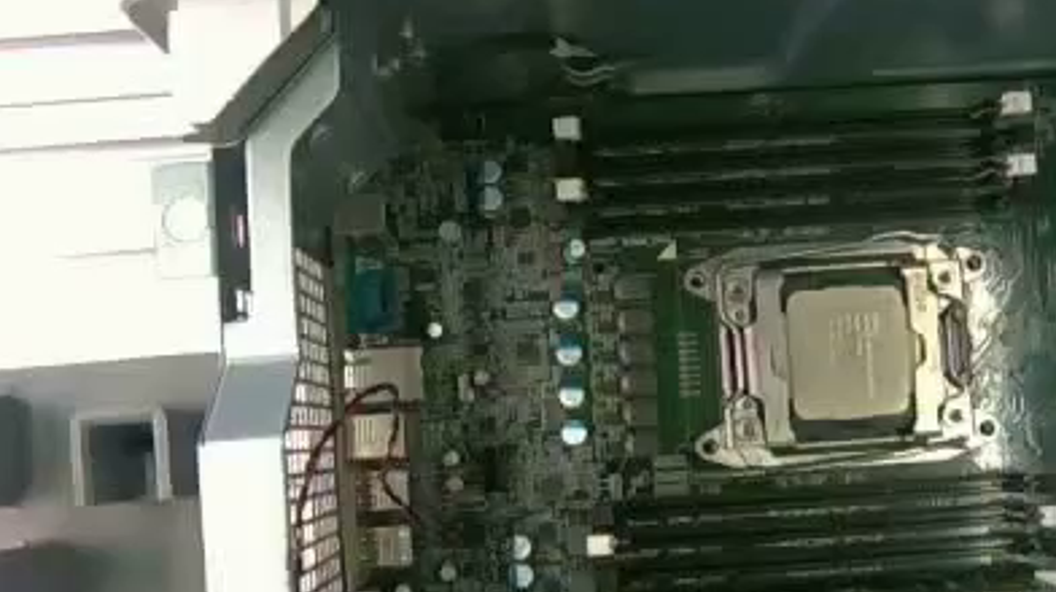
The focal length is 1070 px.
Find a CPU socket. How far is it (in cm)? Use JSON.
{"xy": [841, 337], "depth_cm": 35.2}
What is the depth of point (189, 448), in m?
0.343
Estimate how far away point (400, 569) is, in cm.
34.8
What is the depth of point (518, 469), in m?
0.356
